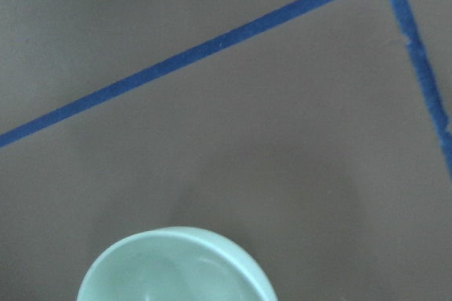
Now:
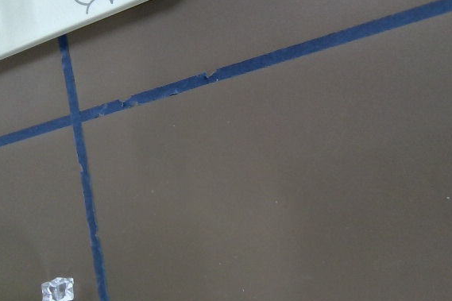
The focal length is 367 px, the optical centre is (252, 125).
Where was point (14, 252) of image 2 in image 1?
[302, 175]
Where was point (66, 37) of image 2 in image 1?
out of view
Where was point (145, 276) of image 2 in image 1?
out of view
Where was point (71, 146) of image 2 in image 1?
[383, 11]
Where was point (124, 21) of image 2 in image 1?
out of view
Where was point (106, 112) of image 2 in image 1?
out of view
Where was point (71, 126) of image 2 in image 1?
out of view
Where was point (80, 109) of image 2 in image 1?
out of view
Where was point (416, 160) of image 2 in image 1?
out of view
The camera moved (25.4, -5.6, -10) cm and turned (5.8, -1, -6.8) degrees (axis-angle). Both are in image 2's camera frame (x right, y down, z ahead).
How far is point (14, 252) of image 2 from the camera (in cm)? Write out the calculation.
In image 1: (302, 175)
Lens distortion: small
Without the rotation = (302, 175) rotated by (-5.8, 1, 6.8) degrees = (301, 220)
Disparity in x = 301 − 14 = 287 px
Pixels from centre = 301 − 252 = 49 px
Depth = (focal length × move right − pixels from centre × move ahead) / disparity = (367 × 25.4 − 49 × (-10)) / 287 = (9321.8 − (-490)) / 287 = 9811.8 / 287 = 34.2 cm
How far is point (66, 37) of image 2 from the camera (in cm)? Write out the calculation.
In image 1: out of view, so can't triangulate
Depth ≈ 33.8 cm
